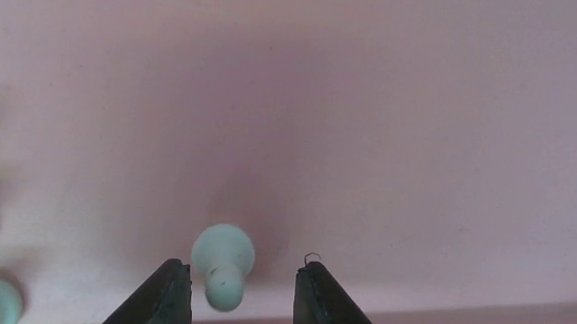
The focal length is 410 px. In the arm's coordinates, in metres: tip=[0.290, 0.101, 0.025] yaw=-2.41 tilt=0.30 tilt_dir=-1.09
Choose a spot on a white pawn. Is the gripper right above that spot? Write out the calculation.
White pawn: pixel (223, 252)
Spot straight below the gripper: (247, 285)
Gap right in the image ≈ -0.005 m
Gap up in the image ≈ 0.005 m
Image right, in the arm's axes = (cos(yaw), sin(yaw)) = (cos(-2.41), sin(-2.41)) = (-0.744, -0.668)
Image up, in the arm's axes = (-sin(yaw), cos(yaw)) = (0.668, -0.744)
Move = gap right · image right + gap up · image up = -0.005 · (-0.744, -0.668) + 0.005 · (0.668, -0.744) = (0.007, 0.000) m
Goal = tip + move = (0.290, 0.101) + (0.007, 0.000) = (0.297, 0.101) m
Distance to move = √(0.007² + 0.000²) = 0.007 m
Lined up (within 0.02 m)? 0.007 < 0.02, so yes
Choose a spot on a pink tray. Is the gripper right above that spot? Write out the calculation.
Pink tray: pixel (334, 71)
Spot straight below the gripper: (247, 285)
Gap right in the image ≈ 0.023 m
Gap up in the image ≈ 0.049 m
Image right, in the arm's axes = (cos(yaw), sin(yaw)) = (cos(-2.41), sin(-2.41)) = (-0.744, -0.668)
Image up, in the arm's axes = (-sin(yaw), cos(yaw)) = (0.668, -0.744)
Move = gap right · image right + gap up · image up = 0.023 · (-0.744, -0.668) + 0.049 · (0.668, -0.744) = (0.016, -0.052) m
Goal = tip + move = (0.290, 0.101) + (0.016, -0.052) = (0.306, 0.049) m
Distance to move = √(0.016² + (-0.052)²) = 0.054 m
Lined up (within 0.02 m)? 0.054 ≥ 0.02, so no
